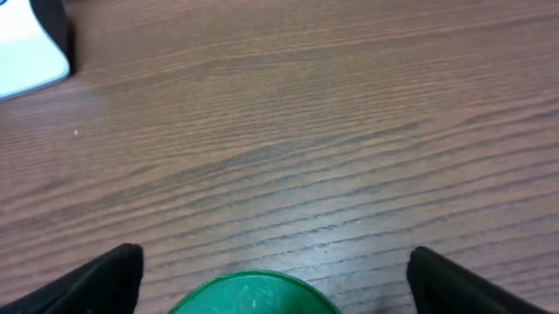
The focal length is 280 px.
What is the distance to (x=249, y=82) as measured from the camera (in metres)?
0.240

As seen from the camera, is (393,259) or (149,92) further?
(149,92)

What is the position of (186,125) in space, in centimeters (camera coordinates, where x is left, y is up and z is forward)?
(7.2, 2.4, 22.5)

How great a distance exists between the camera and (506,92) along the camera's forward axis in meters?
0.203

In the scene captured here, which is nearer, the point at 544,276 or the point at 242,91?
the point at 544,276

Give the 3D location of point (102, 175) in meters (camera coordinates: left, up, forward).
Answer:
(0.130, -0.015, 0.210)

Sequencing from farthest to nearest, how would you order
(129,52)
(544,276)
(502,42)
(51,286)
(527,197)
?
1. (129,52)
2. (502,42)
3. (527,197)
4. (544,276)
5. (51,286)

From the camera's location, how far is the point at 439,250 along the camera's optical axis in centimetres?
15.6

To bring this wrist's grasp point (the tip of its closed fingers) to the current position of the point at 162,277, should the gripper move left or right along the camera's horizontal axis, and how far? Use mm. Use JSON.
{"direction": "left", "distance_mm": 68}

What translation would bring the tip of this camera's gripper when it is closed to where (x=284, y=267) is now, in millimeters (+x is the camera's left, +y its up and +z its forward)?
(-4, -29, 67)

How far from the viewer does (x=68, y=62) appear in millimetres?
267

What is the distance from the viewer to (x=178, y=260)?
0.172m

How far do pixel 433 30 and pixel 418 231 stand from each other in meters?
0.181

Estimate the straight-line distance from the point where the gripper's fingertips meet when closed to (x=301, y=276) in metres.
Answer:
0.073

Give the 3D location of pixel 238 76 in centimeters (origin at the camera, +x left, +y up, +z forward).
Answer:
(3.3, 6.9, 24.5)

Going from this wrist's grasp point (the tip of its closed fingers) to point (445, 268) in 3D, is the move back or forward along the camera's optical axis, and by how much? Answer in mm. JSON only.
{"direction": "back", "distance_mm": 21}

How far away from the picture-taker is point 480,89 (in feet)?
0.680

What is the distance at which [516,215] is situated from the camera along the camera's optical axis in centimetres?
16.1

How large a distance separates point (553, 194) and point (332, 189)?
12.7cm

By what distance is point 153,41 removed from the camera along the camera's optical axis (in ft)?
0.936

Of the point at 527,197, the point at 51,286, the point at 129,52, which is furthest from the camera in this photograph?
the point at 129,52

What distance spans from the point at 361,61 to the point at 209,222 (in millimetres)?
175

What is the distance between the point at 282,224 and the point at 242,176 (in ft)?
0.145

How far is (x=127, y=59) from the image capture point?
0.276m

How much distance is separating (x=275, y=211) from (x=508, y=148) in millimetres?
156

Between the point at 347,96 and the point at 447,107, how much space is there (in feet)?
0.234
